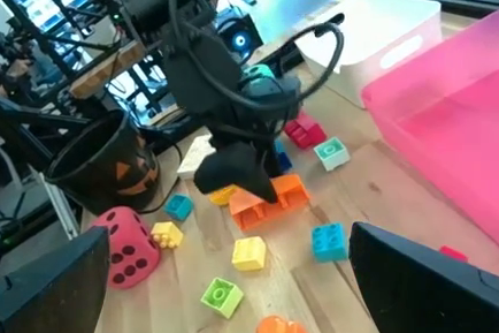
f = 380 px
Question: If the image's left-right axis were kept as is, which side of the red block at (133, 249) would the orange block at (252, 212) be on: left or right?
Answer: right

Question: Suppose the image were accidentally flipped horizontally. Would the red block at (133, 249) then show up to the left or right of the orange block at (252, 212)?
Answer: right

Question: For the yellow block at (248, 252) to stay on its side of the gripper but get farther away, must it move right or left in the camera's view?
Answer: right

